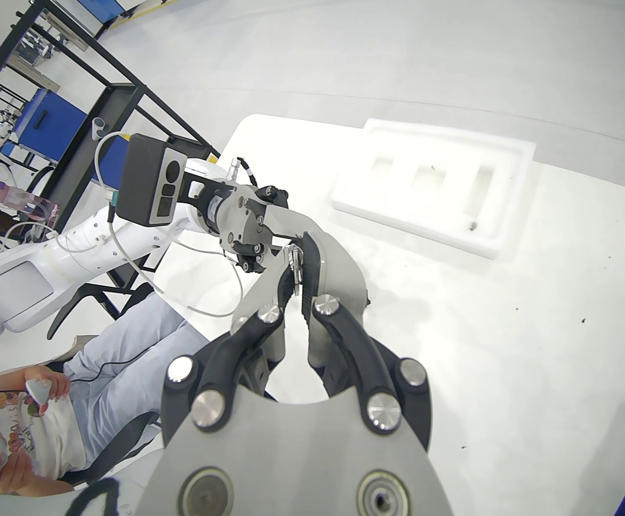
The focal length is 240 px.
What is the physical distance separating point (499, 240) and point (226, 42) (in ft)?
9.000

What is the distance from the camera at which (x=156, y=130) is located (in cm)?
191.7

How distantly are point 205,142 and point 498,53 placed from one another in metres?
1.548

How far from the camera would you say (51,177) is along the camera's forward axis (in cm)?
82.8

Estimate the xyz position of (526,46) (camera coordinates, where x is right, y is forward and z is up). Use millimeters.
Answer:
(1146, 1027, 1019)

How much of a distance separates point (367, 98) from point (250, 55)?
4.003 feet

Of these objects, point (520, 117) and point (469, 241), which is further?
point (520, 117)

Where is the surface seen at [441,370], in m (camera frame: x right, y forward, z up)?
(0.219, 0.354, -0.197)

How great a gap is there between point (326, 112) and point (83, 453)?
175.3 cm

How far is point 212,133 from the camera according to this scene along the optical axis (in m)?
1.739

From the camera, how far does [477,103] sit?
1063mm

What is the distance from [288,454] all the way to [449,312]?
0.410 m

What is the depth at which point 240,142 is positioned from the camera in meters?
0.686

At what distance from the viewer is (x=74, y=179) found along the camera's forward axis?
757mm

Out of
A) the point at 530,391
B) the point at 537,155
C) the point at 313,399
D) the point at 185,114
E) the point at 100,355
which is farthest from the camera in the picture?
the point at 185,114

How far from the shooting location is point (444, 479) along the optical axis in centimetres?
30.8

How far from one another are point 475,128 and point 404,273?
1.073 m

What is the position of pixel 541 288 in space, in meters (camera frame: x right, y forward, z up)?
(0.369, 0.331, -0.066)

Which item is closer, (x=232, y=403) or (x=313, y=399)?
(x=232, y=403)

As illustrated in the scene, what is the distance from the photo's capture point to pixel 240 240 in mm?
230

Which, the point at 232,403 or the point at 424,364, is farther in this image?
the point at 424,364

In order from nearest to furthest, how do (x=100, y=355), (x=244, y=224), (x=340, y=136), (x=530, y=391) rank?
(x=244, y=224)
(x=530, y=391)
(x=340, y=136)
(x=100, y=355)

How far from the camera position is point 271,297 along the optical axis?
0.096 m
